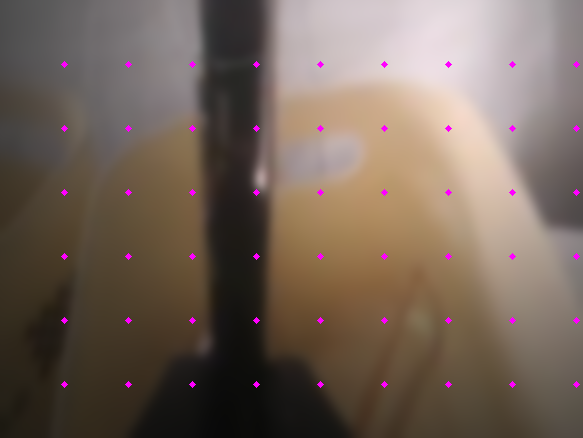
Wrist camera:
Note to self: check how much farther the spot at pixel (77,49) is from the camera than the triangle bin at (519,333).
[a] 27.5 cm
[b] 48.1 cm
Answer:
a
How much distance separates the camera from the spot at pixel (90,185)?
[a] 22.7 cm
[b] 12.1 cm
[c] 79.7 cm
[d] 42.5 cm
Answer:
d
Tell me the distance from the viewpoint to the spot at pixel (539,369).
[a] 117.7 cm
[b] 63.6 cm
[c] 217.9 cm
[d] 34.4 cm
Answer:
d
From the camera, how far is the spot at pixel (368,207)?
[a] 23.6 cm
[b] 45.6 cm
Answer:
b
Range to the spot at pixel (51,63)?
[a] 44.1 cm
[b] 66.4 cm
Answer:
b
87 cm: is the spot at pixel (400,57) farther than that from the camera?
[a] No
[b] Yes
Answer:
a
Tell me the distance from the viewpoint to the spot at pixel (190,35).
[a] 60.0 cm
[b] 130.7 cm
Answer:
a
